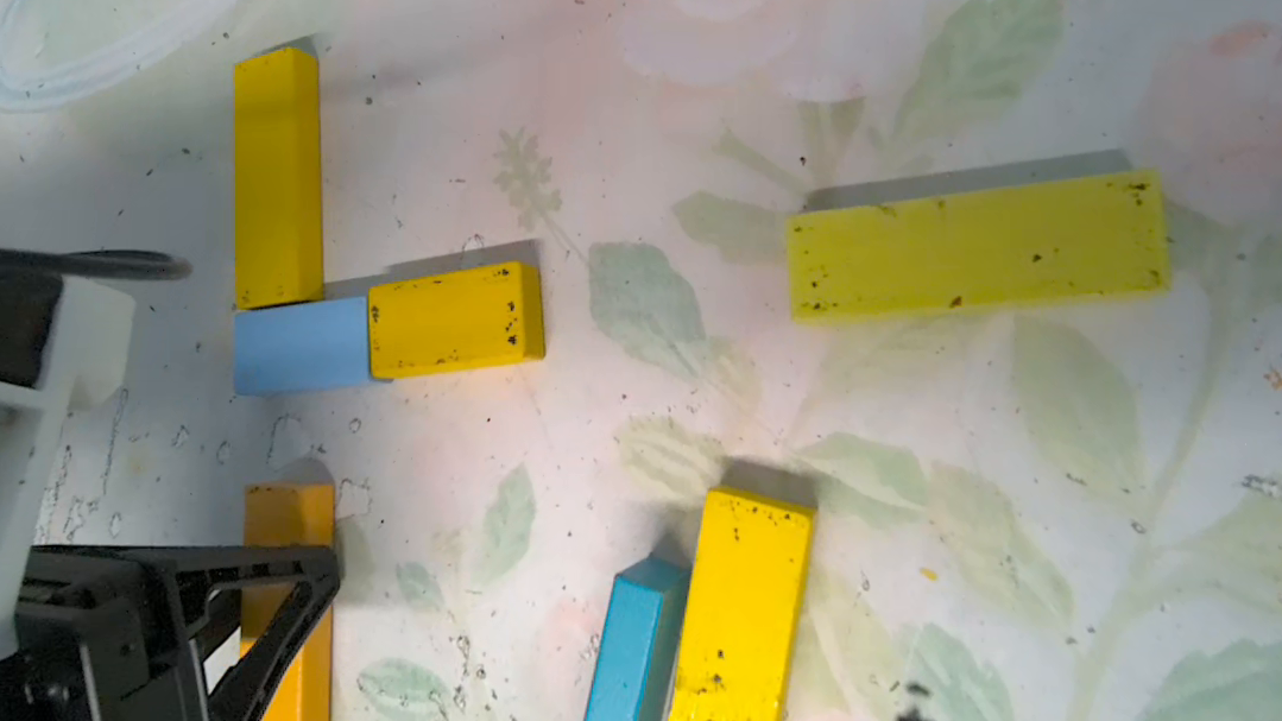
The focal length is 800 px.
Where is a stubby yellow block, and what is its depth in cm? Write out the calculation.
Position in the image: (755, 541)
Opposite edges: (676, 670), (785, 688)
Size in pixels = sqrt((785 - 676)^2 + (688 - 670)^2) = 110 px
True size: about 3.0 cm
Distance from the camera = focal length * true size / size in pixels = 800 * 3.0 / 110 = 21.8 cm
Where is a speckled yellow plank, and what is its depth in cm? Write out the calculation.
Position in the image: (469, 318)
Opposite edges: (447, 274), (461, 370)
Size in pixels = sqrt((461 - 447)^2 + (370 - 274)^2) = 97 px
True size: about 3.0 cm
Distance from the camera = focal length * true size / size in pixels = 800 * 3.0 / 97 = 24.7 cm
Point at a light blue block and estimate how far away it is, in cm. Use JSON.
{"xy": [303, 348], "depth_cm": 28.4}
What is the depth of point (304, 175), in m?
0.30
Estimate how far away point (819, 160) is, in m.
0.24
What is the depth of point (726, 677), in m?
0.22
